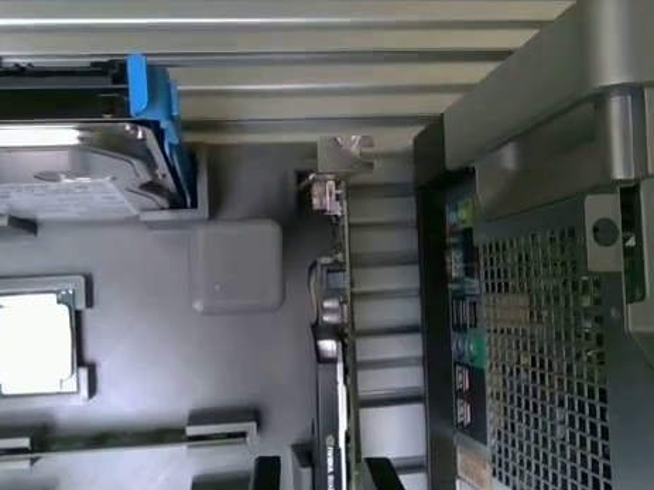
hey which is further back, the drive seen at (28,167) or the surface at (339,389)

That's the surface at (339,389).

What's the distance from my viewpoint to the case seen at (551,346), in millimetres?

Approximately 220 millimetres.

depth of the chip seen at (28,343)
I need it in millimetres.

Roughly 266 millimetres from the viewpoint.

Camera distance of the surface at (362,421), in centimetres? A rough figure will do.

Depth: 31 centimetres.

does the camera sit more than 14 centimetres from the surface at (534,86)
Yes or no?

yes

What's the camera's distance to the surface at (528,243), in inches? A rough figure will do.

9 inches or so.

